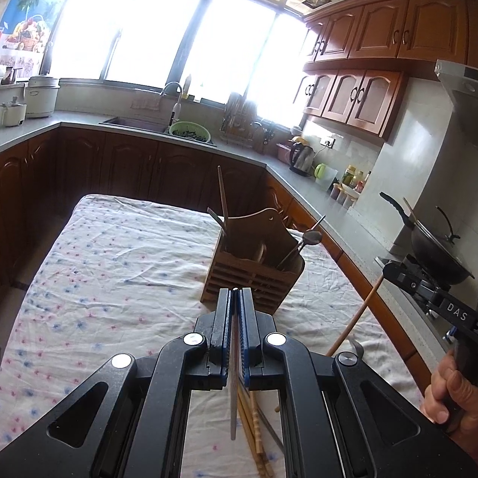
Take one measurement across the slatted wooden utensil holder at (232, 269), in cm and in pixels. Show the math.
Real span ≈ 14.9 cm
Edge pixels: (214, 249), (301, 273)
Span in the image = √((301 − 214)² + (273 − 249)²) = 90 px
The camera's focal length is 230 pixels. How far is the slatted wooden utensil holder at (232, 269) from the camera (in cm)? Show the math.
Depth = focal length × real span ÷ span in the image = 230 × 14.9 ÷ 90 = 38.1 cm
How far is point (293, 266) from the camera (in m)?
0.395
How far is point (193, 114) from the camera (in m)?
1.707
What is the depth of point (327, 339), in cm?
41.9
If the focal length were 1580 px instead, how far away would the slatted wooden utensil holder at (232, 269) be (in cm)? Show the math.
Depth = focal length × real span ÷ span in the image = 1580 × 14.9 ÷ 90 = 261.6 cm
